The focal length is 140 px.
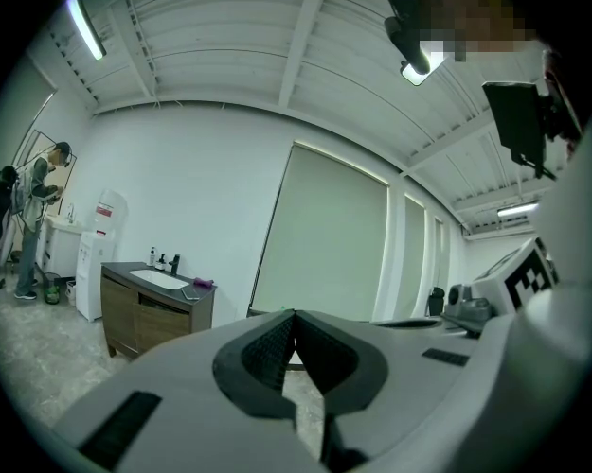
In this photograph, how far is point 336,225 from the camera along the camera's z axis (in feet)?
5.52

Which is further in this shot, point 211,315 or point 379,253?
point 379,253

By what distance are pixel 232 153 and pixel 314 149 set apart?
1046 millimetres

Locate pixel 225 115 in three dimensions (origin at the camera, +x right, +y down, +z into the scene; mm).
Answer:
(-839, -1470, 1335)

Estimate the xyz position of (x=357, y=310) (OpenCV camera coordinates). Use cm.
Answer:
(78.6, 94.5, 162.7)

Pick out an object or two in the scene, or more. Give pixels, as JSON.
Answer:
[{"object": "person", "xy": [34, 223]}]

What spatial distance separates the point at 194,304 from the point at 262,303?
0.80 metres

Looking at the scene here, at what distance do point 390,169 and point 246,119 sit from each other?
2129 millimetres

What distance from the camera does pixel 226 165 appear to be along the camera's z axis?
127.4cm

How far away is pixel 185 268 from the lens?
1.07 metres

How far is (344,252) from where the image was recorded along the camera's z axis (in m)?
1.67

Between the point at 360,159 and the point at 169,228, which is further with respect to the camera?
the point at 360,159

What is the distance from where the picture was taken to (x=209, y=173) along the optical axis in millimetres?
1222

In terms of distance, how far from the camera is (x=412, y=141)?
1439 mm

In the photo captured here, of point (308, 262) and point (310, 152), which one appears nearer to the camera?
point (308, 262)

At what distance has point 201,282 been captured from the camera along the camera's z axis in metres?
1.01

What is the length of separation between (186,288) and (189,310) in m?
0.26

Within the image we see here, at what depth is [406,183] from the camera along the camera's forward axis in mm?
1967
